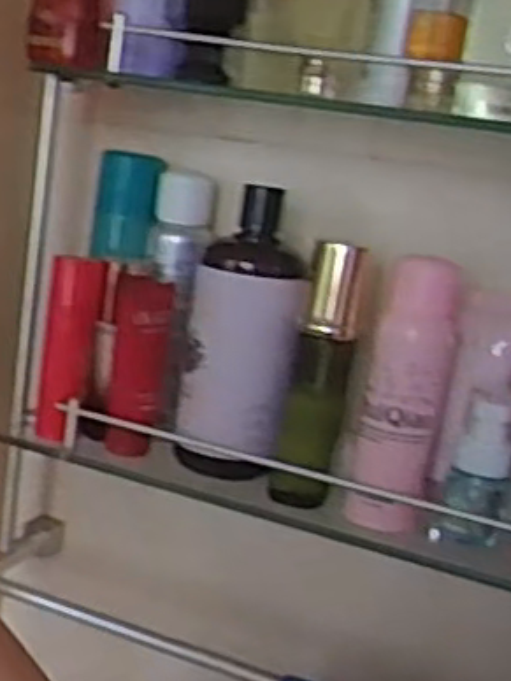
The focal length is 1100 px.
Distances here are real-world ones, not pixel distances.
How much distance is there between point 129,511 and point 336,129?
32.3 centimetres

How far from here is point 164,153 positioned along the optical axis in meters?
0.790

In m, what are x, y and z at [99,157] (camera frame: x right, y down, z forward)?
(-0.113, -0.131, 0.803)

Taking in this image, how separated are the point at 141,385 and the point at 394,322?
6.72 inches

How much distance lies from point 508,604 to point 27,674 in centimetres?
38.9

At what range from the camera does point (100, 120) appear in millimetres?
811

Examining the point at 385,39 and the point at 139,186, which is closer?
the point at 385,39

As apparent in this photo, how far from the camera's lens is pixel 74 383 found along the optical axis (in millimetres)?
729

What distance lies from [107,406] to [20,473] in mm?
110

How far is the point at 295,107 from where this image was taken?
27.79 inches

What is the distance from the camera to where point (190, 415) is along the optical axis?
0.712 meters

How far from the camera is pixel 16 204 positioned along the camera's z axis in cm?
74.7

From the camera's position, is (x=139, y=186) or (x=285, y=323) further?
(x=139, y=186)

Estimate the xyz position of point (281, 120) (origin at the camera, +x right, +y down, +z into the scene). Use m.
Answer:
(0.016, -0.138, 0.719)

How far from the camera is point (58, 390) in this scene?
73.3 cm

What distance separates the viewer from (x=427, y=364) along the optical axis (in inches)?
25.92

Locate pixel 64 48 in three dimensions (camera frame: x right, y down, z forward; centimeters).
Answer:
(-11.9, -18.0, 69.7)

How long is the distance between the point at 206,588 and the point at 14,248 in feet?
0.923

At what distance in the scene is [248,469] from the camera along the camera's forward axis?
694 mm

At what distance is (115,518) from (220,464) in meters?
0.165
